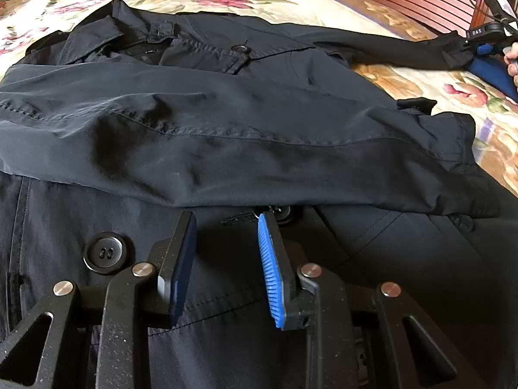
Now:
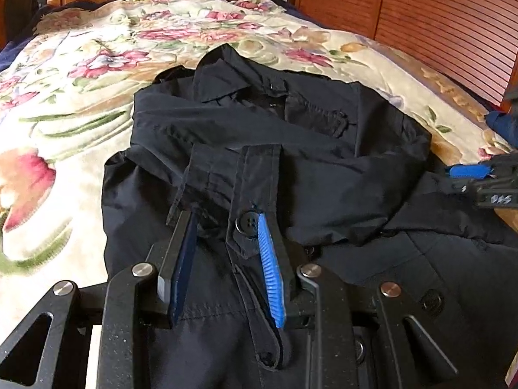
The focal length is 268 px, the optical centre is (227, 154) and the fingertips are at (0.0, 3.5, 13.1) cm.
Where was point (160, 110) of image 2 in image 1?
[12, 84]
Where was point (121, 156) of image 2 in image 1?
out of view
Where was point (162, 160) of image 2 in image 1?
out of view
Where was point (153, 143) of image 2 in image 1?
out of view
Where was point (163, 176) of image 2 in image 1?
out of view
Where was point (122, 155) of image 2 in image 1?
out of view
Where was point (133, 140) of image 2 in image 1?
out of view
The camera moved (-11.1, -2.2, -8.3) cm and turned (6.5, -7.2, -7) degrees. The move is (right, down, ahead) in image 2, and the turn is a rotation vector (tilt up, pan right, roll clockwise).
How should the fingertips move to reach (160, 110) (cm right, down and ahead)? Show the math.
Same point in image 1: (12, 84)
Lens distortion: too large to triangulate
Depth ≈ 33.6 cm
Right of the camera ≈ -8.6 cm
Down from the camera ≈ -5.6 cm
Offset = (right, down, depth) - fingertips = (-8.6, -5.6, 33.6) - (0.0, 3.5, 13.1) = (-8.6, -9.1, 20.5) cm
Between the fingers? no
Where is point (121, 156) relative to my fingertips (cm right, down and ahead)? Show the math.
Same point in image 1: out of view, so can't triangulate
Depth ≈ 25.8 cm
Right of the camera ≈ -10.7 cm
Down from the camera ≈ 0.2 cm
Offset = (right, down, depth) - fingertips = (-10.7, 0.2, 25.8) - (0.0, 3.5, 13.1) = (-10.7, -3.3, 12.7) cm
Between the fingers? no
